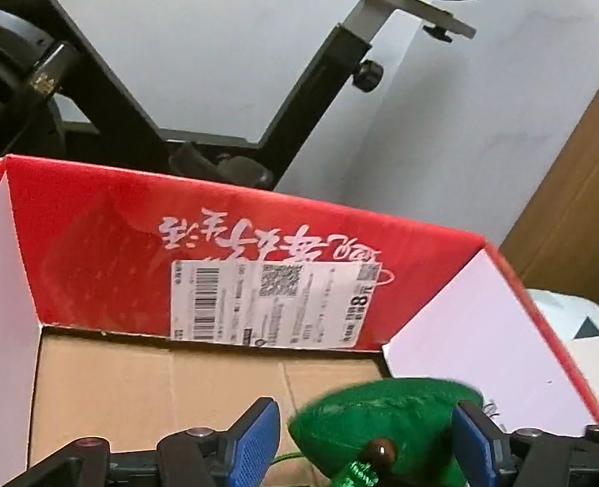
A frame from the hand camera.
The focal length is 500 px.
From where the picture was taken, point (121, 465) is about 8.9cm away.
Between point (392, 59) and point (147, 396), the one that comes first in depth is point (147, 396).
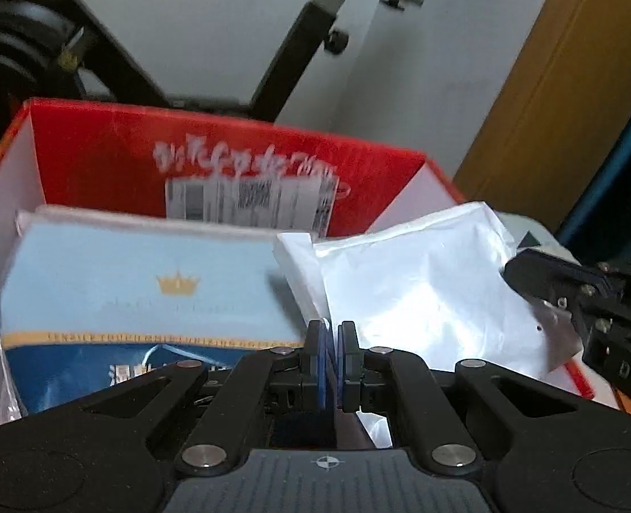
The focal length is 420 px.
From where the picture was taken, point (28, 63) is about 56.1cm away.
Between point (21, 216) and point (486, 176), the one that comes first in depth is point (21, 216).
